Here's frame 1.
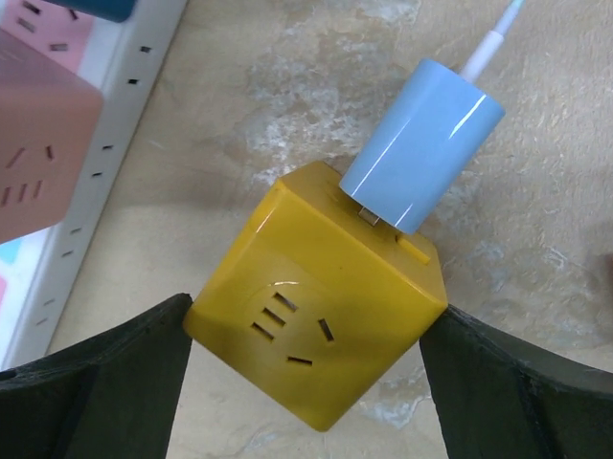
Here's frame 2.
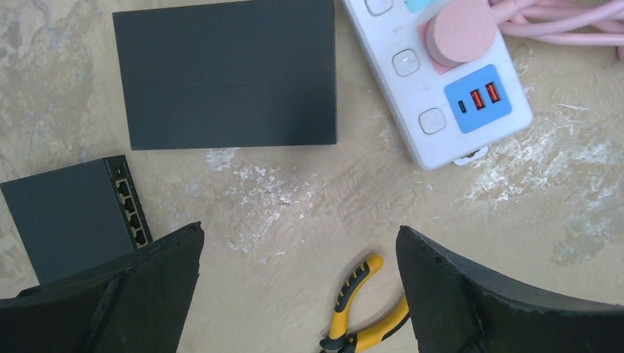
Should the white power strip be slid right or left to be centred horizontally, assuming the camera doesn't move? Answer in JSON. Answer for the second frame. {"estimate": "left"}
